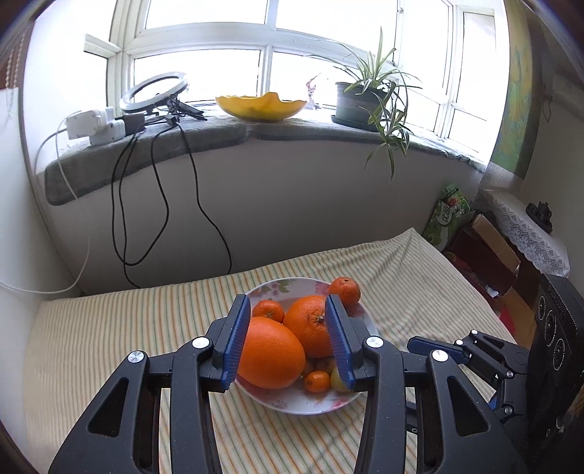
Does the grey-padded sill at pixel x=219, y=137 lie farther from the camera than the green packet at pixel x=447, y=215? (Y/N)

N

So how far away from us is the potted spider plant at pixel x=360, y=100 in this picture?

roughly 441 millimeters

Tell me whether the spot at pixel x=191, y=80 is closer to the camera than the yellow bowl at pixel x=261, y=106. (Y/N)

N

Need depth of the spot at pixel x=299, y=51 from the camera.

roughly 851 millimeters

Work out how far the potted spider plant at pixel x=360, y=100 is from the green packet at pixel x=447, y=215.

roughly 548 millimeters

farther from camera: the spot at pixel x=166, y=236 than the spot at pixel x=112, y=299? (Y/N)

Y

From the yellow bowl at pixel x=261, y=106, how far is the grey-padded sill at pixel x=219, y=137?

roughly 91 millimeters

Quick one: the spot at pixel x=348, y=370 nearer the lens than the spot at pixel x=245, y=403? (Y/N)

Y

